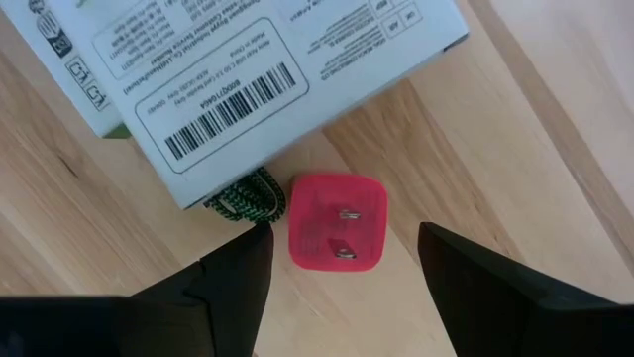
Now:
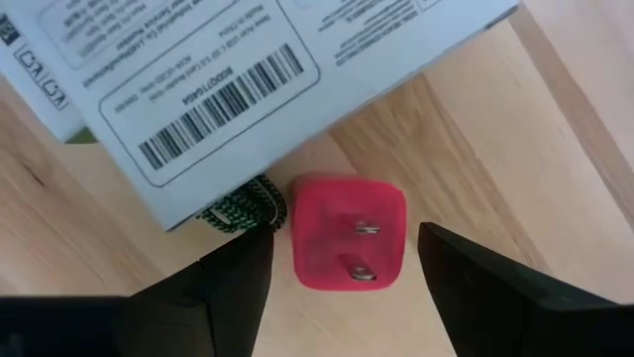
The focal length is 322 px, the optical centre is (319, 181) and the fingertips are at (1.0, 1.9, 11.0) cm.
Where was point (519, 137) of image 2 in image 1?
[500, 143]
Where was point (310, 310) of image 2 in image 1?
[303, 291]
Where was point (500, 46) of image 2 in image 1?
[478, 54]
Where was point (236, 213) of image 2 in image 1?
[241, 203]
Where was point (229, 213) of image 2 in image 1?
[235, 203]
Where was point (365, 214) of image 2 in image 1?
[352, 204]
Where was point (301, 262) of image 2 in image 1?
[295, 245]
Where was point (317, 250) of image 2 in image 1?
[309, 235]
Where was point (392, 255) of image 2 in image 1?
[375, 241]
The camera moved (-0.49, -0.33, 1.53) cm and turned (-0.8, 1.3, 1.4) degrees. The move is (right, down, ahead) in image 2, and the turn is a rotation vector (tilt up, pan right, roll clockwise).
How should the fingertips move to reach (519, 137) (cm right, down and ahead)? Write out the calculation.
In image 1: (500, 143)
Lens distortion: small
Corrected for the turn = (500, 143) rotated by (0.8, -1.3, -1.4) degrees = (490, 135)
Parallax in x = 490 - 519 = -29 px
Pixels from centre = 490 - 319 = 171 px
Depth = (focal length * move right - pixels from centre * move ahead) / parallax = (322 * (-0.49) - 171 * 1.53) / (-29) = (-157.78 - 261.63) / (-29) = -419.41 / (-29) = 14.5 cm
Right of the camera = (x - centre x) * depth / focal length = (519 - 319) * 14.5 / 322 = 9.0 cm
Down from the camera = (y - centre y) * depth / focal length = (137 - 181) * 14.5 / 322 = -2.0 cm
Offset = (right, down, depth) - fingertips = (9.0, -2.0, 14.5) - (1.0, 1.9, 11.0) = (8.0, -3.9, 3.5) cm
Is that point where the fingertips would close? no
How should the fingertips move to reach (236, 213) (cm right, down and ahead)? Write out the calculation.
In image 1: (241, 203)
Lens distortion: small
Corrected for the turn = (241, 203) rotated by (0.8, -1.3, -1.4) degrees = (234, 201)
Parallax in y = 201 - 213 = -12 px
Pixels from centre = 201 - 181 = 20 px
Depth = (focal length * move down - pixels from centre * move ahead) / parallax = (322 * (-0.33) - 20 * 1.53) / (-12) = (-106.26 - 30.6) / (-12) = -136.86 / (-12) = 11.4 cm
Right of the camera = (x - centre x) * depth / focal length = (236 - 319) * 11.4 / 322 = -2.9 cm
Down from the camera = (y - centre y) * depth / focal length = (213 - 181) * 11.4 / 322 = 1.1 cm
Offset = (right, down, depth) - fingertips = (-2.9, 1.1, 11.4) - (1.0, 1.9, 11.0) = (-3.9, -0.8, 0.4) cm
Is that point where the fingertips would close? maybe
